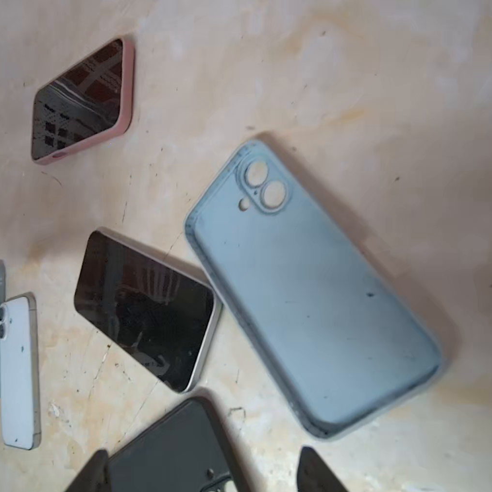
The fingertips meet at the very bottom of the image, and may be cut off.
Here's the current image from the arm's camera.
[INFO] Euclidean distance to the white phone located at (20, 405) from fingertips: 317 millimetres
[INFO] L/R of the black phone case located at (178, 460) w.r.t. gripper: left
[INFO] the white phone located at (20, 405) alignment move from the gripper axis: 184 millimetres left, 172 millimetres down
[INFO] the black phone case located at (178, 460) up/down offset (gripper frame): 108 millimetres down
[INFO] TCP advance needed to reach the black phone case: 84 millimetres
